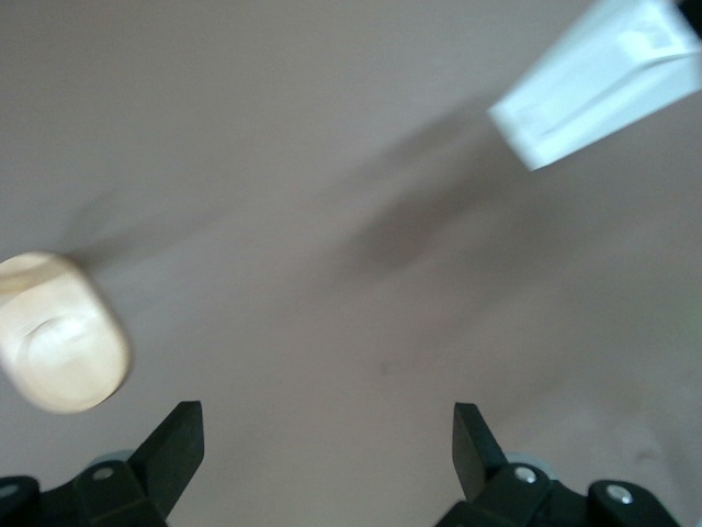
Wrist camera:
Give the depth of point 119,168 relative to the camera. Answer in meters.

about 0.555 m

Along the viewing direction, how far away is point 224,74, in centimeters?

about 56.4 cm

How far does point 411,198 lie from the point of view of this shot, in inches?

about 24.0 in

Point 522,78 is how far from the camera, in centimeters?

about 61.7 cm

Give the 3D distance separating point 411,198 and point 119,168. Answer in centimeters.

about 39.7 cm

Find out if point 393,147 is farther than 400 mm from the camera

yep

